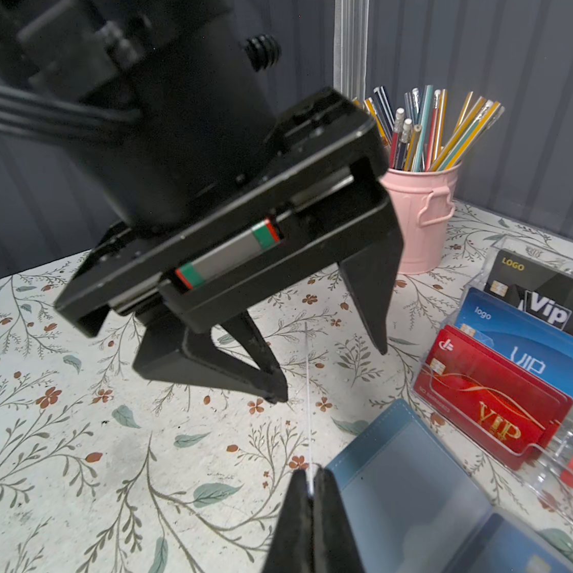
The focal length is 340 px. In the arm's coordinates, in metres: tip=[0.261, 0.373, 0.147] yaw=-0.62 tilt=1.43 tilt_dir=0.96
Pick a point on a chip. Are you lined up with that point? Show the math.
Chip: pixel (541, 571)
Spot straight below the gripper: below the picture
Gap right in the picture ≈ 0.111 m
Gap up in the picture ≈ 0.017 m
Picture right, in the arm's axes = (cos(yaw), sin(yaw)) = (cos(-0.62), sin(-0.62)) = (0.814, -0.581)
Picture up, in the arm's axes = (-sin(yaw), cos(yaw)) = (0.581, 0.814)
Move = gap right · picture right + gap up · picture up = 0.111 · (0.814, -0.581) + 0.017 · (0.581, 0.814) = (0.100, -0.051) m
New position = tip + move = (0.261, 0.373) + (0.100, -0.051) = (0.361, 0.322) m
Distance to move = √(0.100² + (-0.051)²) = 0.112 m
Lined up (within 0.02 m)? 0.112 ≥ 0.02, so no
